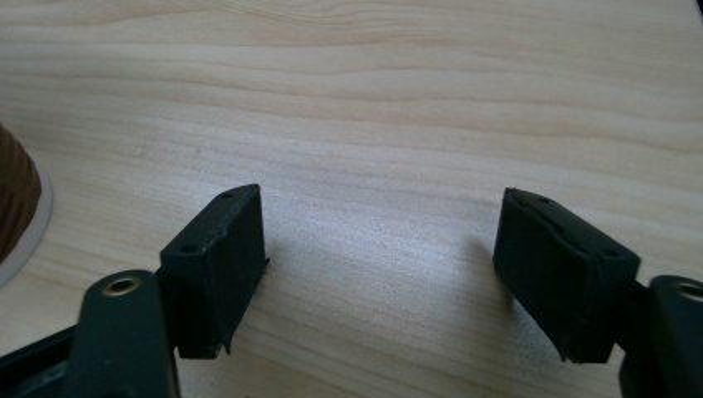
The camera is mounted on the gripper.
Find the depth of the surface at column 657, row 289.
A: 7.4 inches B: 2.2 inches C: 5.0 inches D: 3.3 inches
B
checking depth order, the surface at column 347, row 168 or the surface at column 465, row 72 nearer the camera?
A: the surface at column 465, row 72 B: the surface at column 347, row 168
B
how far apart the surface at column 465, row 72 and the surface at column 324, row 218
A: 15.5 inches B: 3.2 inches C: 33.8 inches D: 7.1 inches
B
